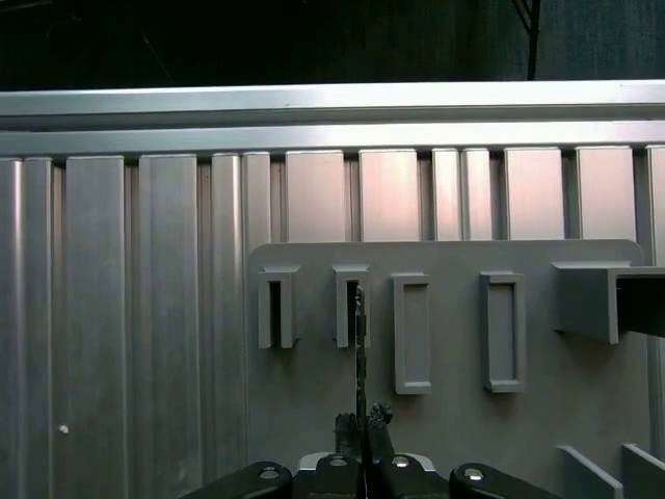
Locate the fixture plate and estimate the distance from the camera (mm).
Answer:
(447, 417), 212 mm

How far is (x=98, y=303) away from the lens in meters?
0.217

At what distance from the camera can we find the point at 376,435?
137 millimetres

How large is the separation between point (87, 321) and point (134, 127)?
10.7 centimetres

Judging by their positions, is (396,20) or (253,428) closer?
(253,428)

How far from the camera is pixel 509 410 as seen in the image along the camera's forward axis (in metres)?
0.212

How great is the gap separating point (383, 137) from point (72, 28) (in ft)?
3.977

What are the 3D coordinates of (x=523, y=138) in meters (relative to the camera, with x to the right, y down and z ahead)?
(0.104, -0.063, 0.222)

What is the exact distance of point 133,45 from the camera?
105.8 centimetres

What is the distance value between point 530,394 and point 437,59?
1044 millimetres

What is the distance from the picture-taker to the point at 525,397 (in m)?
0.213

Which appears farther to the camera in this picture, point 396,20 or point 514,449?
point 396,20

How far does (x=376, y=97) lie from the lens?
8.70 inches

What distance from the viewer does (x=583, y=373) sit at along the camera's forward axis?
214 millimetres

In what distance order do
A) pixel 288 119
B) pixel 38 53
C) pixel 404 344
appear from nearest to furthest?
1. pixel 404 344
2. pixel 288 119
3. pixel 38 53

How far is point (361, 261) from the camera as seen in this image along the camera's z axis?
0.213 metres

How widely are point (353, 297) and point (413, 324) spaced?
0.112 ft

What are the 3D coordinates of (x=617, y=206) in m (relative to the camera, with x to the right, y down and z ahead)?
(0.156, -0.027, 0.222)
